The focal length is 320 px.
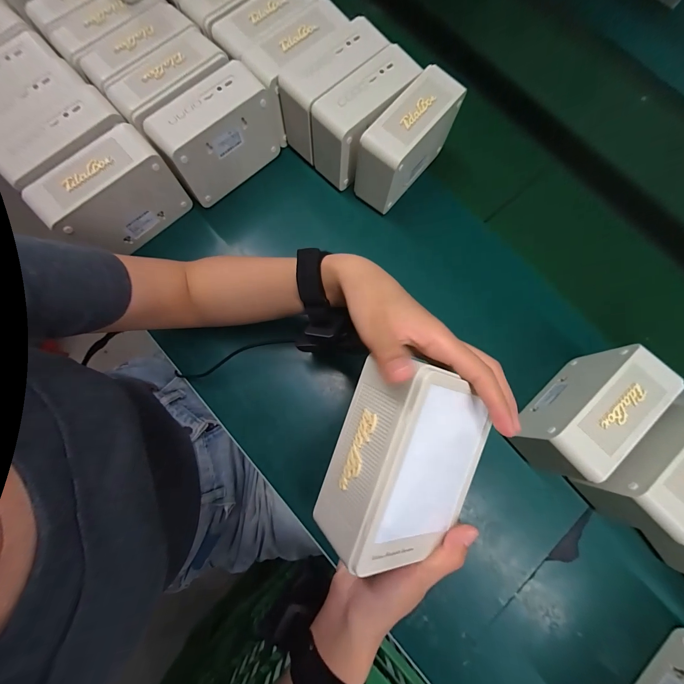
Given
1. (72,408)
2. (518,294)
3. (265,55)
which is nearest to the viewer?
(72,408)

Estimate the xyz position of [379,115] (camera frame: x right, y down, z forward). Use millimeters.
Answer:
(43, -257, 359)

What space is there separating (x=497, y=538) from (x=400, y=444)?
0.29 m

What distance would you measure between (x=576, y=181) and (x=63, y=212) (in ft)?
2.17

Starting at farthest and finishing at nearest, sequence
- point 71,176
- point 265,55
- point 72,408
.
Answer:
point 265,55, point 71,176, point 72,408

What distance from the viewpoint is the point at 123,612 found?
0.21m

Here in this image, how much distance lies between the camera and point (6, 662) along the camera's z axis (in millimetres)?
152

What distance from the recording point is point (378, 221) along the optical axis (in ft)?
1.48

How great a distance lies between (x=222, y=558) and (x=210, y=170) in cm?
54.5

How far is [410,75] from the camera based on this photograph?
0.37 metres

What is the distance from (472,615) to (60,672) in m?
0.36

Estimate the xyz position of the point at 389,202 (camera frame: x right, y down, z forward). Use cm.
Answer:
(6.5, -18.8, 42.6)

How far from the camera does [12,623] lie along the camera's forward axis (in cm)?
16.0

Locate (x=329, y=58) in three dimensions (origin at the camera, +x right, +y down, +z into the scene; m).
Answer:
(-0.015, -0.332, 0.371)

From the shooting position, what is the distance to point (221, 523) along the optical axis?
434mm

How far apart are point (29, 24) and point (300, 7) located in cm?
32.2

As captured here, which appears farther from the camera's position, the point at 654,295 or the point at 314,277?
the point at 654,295

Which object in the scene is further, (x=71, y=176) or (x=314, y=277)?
(x=71, y=176)

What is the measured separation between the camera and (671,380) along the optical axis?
30.1 cm

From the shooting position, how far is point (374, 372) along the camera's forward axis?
0.729 feet

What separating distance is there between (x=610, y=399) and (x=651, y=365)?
0.06 m

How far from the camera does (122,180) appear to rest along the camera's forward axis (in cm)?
34.0

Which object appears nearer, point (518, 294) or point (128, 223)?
point (128, 223)
